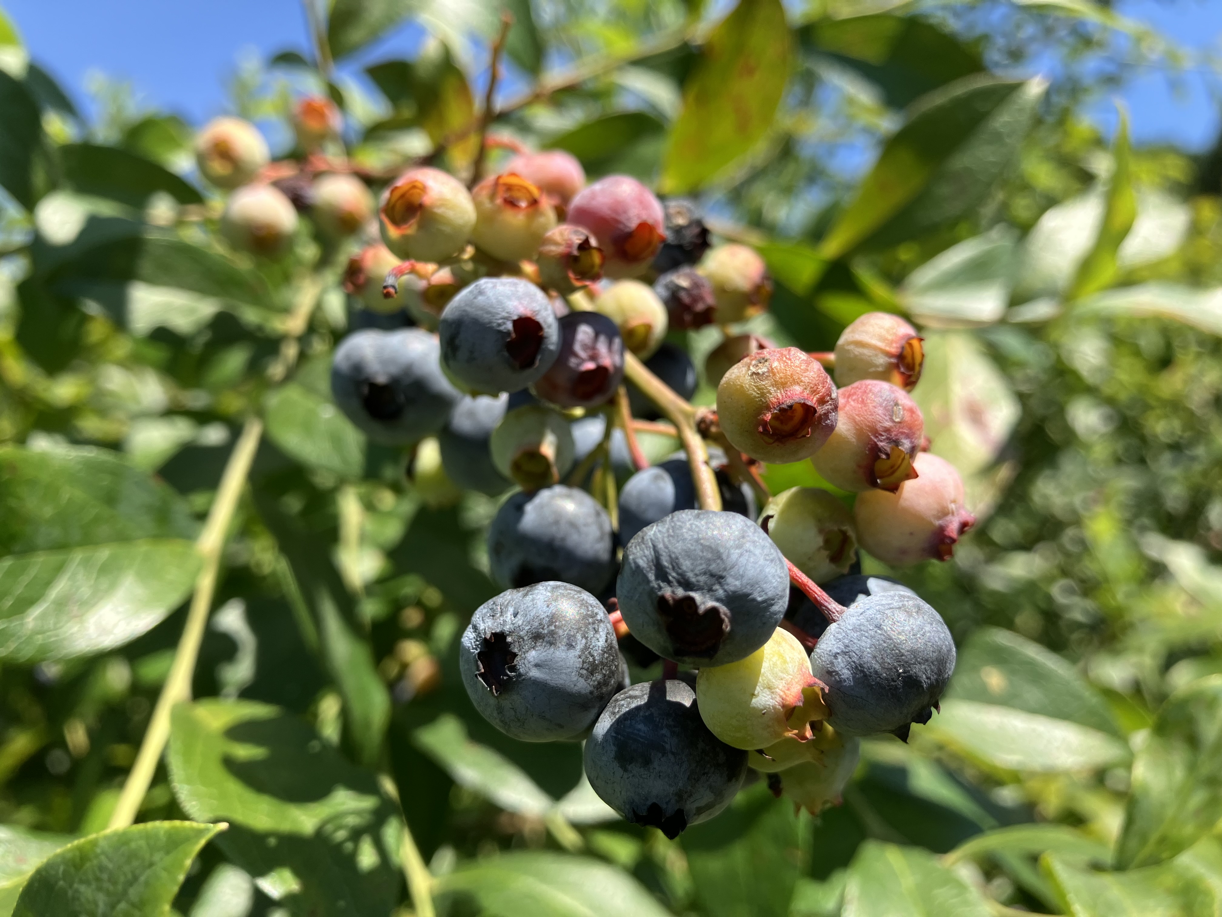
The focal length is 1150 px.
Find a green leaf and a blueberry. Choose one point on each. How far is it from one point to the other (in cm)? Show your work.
Green leaf: at (937, 162), depth ≈ 17.9 cm
Blueberry: at (703, 587), depth ≈ 9.7 cm
Offset across the image ≈ 7.1 cm
Depth offset = 17.9 - 9.7 = 8.2 cm
Straight-line distance = √(offset across the image² + depth offset²) = √(7.1² + 8.2²) = 10.8 cm
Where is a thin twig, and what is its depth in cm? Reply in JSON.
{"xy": [192, 626], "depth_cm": 16.0}
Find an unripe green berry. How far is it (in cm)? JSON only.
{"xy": [761, 696], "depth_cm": 10.0}
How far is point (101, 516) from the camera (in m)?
0.150
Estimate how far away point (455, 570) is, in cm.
18.4
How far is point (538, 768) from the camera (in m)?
0.157
